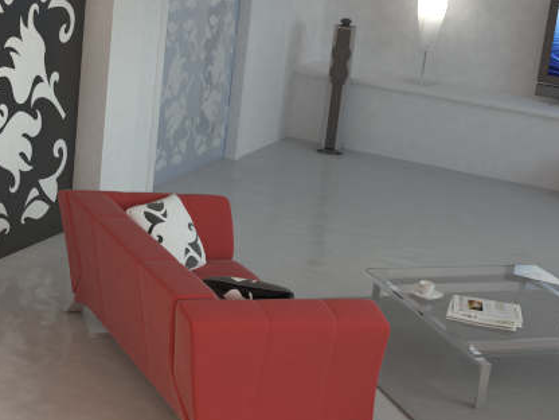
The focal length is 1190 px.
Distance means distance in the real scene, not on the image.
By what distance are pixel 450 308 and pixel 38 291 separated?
2.24 metres

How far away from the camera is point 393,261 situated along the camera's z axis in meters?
7.81

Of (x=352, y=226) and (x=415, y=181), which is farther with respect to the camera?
(x=415, y=181)

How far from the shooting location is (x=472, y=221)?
29.3 feet

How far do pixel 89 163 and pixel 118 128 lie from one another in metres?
0.30

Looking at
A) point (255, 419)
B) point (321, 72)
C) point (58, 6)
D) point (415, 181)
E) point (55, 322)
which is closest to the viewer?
point (255, 419)

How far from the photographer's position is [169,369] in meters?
4.94

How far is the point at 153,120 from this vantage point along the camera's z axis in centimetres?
840

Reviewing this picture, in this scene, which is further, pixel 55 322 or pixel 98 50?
pixel 98 50

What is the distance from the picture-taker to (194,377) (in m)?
4.68

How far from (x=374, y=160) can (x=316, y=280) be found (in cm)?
332

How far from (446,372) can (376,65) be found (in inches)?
213

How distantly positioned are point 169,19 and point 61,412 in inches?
158

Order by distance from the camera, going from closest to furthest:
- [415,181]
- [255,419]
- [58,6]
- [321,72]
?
[255,419] < [58,6] < [415,181] < [321,72]

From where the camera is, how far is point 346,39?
10202mm

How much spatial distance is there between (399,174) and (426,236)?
5.56 feet

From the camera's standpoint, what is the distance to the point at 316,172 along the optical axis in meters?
9.80

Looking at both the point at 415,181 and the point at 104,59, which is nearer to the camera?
the point at 104,59

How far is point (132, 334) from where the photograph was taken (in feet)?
17.5

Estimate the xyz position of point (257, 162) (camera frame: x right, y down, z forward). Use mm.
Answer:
(-187, -398, 9928)

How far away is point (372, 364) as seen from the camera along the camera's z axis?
505 centimetres

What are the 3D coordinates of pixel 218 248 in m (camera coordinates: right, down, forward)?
(-0.32, 0.20, 6.26)

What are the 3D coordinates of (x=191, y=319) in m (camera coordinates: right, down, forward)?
(-0.34, 0.42, 4.58)
